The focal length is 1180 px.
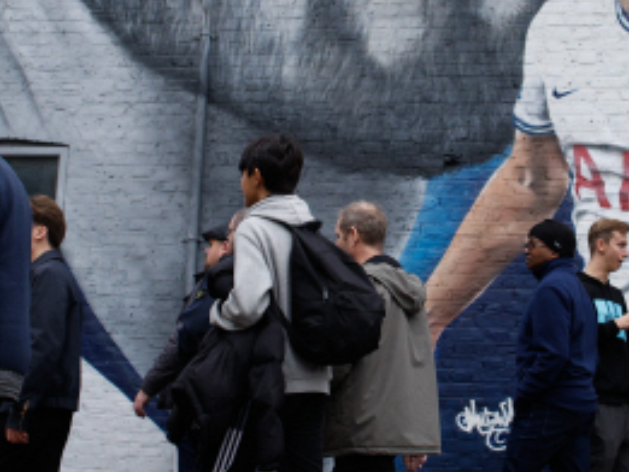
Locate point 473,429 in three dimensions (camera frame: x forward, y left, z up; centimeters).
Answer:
(787, -106, -128)

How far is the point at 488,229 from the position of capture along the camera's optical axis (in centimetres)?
807

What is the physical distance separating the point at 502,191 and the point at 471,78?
0.84 m

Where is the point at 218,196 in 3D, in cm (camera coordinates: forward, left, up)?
(839, 68, 29)

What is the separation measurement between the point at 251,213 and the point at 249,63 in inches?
163

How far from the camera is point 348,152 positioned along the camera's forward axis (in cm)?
830

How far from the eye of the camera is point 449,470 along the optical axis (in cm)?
786

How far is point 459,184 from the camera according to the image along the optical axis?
8153 millimetres

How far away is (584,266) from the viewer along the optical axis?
8058 mm

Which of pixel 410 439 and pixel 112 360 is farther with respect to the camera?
pixel 112 360

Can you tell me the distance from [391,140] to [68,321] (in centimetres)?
328

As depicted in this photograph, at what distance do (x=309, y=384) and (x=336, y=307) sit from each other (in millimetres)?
318

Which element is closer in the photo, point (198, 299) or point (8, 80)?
point (198, 299)

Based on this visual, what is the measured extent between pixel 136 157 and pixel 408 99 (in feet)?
6.52

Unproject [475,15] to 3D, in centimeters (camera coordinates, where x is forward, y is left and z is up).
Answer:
(828, -116, 158)

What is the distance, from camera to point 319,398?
4592 millimetres

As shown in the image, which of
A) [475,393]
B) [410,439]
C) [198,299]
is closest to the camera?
[410,439]

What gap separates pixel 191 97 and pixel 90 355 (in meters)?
1.94

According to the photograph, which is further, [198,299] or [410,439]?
[198,299]

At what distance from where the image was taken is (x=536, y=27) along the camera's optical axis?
822cm

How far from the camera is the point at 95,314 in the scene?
8389mm

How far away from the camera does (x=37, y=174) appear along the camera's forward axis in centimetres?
858

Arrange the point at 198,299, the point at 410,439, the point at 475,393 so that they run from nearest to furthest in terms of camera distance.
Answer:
1. the point at 410,439
2. the point at 198,299
3. the point at 475,393
